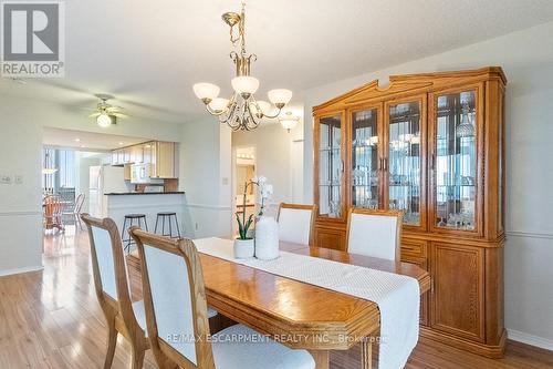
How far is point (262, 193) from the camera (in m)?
1.862
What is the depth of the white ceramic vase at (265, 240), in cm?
187.0
